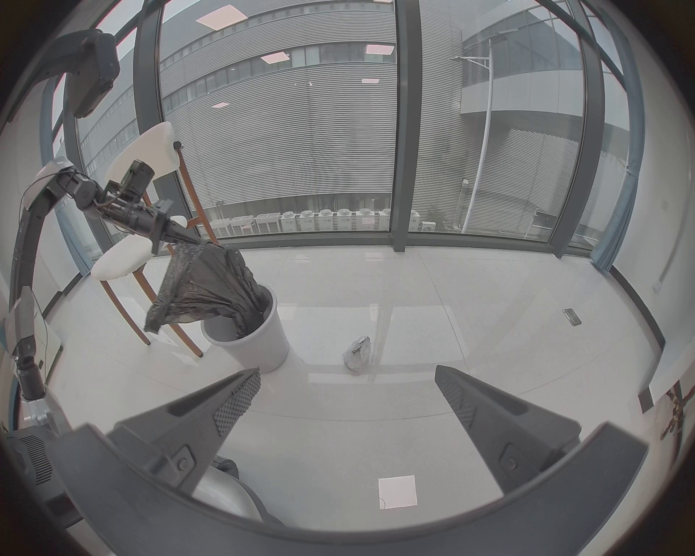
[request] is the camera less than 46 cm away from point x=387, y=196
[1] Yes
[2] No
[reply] 2
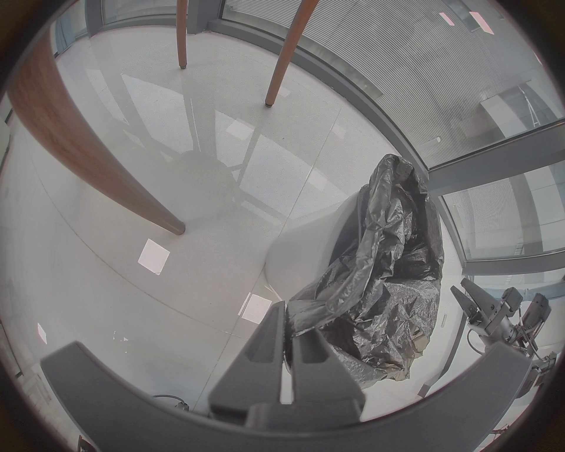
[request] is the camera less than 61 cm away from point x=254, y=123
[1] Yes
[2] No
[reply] 1
